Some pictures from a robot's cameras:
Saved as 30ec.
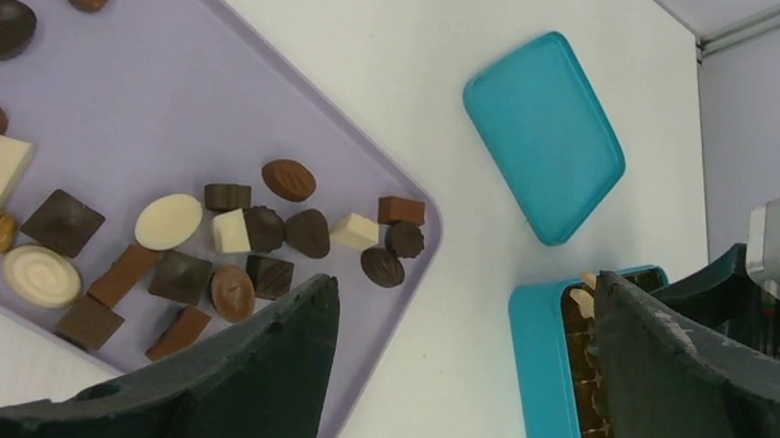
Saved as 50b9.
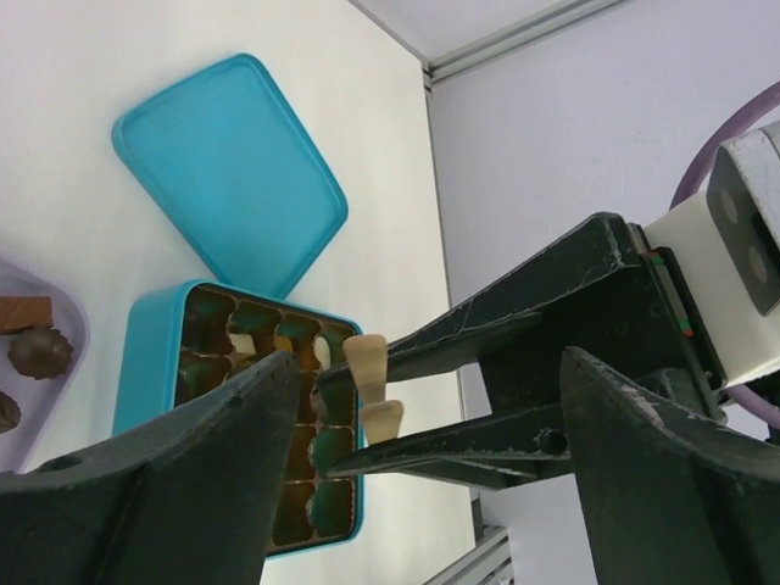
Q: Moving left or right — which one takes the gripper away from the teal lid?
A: Right.
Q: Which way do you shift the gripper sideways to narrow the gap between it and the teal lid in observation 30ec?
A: Right.
